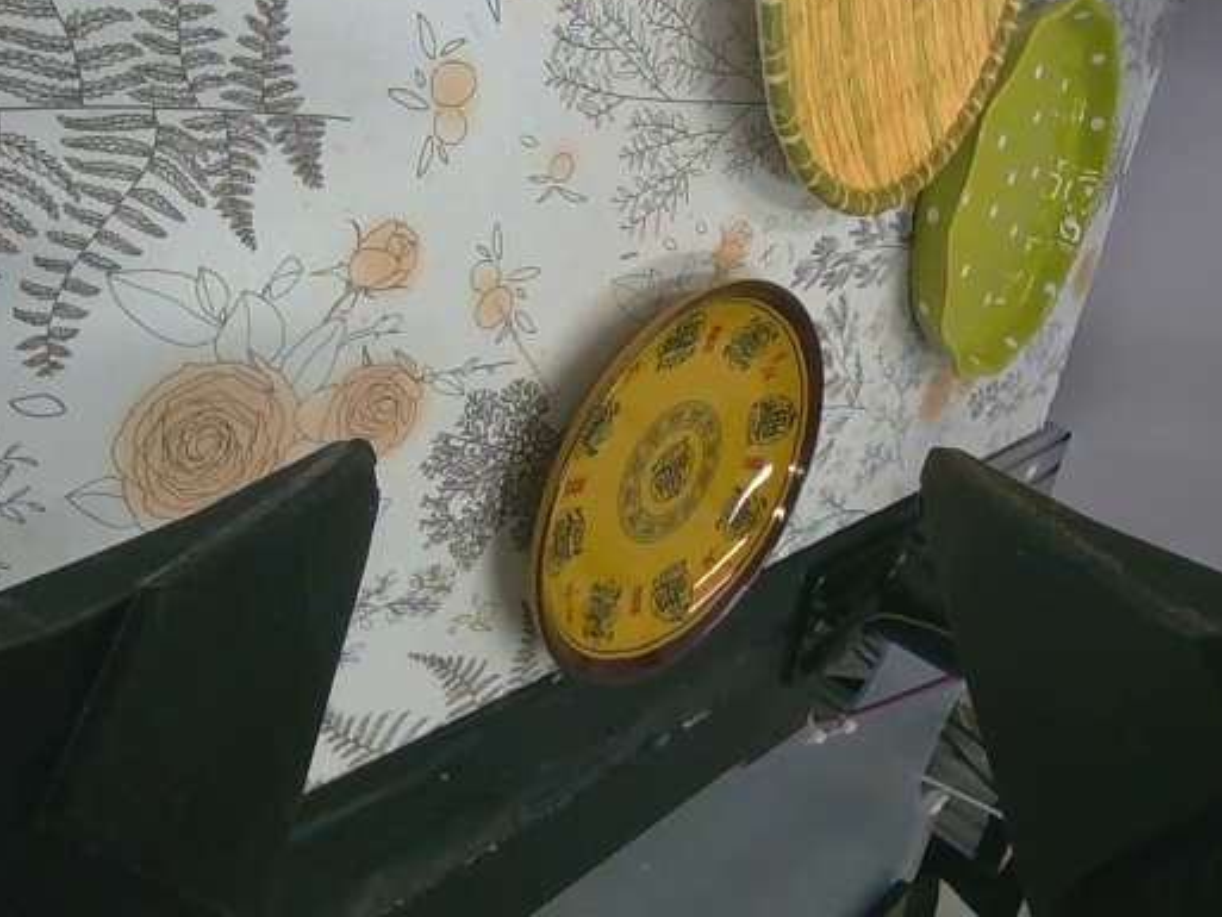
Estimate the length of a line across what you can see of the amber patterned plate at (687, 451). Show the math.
Real size ~ 14.6 cm
Opposite edges: (579, 673), (772, 287)
Apparent size = sqrt((772 - 579)**2 + (673 - 287)**2) = 432 px
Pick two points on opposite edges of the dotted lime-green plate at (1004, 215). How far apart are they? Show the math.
Real size ~ 18.5 cm
Opposite edges: (942, 345), (1104, 2)
Apparent size = sqrt((1104 - 942)**2 + (345 - 2)**2) = 379 px
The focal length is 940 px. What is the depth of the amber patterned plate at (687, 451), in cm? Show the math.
Depth = focal length * real size / apparent size = 940 * 14.6 / 432 = 31.8 cm
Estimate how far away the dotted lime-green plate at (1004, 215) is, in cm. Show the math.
Depth = focal length * real size / apparent size = 940 * 18.5 / 379 = 45.9 cm
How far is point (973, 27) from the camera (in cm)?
37.1
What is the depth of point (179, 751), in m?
0.089
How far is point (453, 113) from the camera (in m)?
0.222
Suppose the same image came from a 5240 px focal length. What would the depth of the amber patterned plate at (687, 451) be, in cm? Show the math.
Depth = focal length * real size / apparent size = 5240 * 14.6 / 432 = 177.1 cm
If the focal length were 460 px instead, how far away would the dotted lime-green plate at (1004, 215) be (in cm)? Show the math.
Depth = focal length * real size / apparent size = 460 * 18.5 / 379 = 22.5 cm
